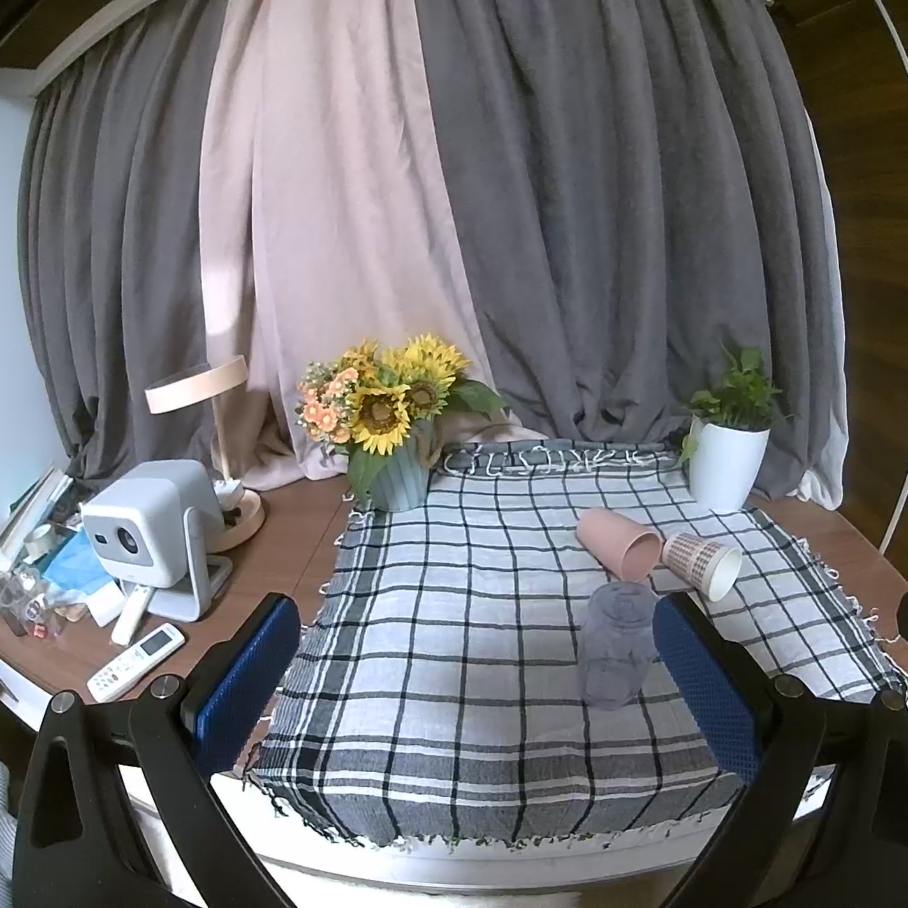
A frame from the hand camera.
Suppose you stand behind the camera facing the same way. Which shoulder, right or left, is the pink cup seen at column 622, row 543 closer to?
Right.
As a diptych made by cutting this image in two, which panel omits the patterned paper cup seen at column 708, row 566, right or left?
Left.
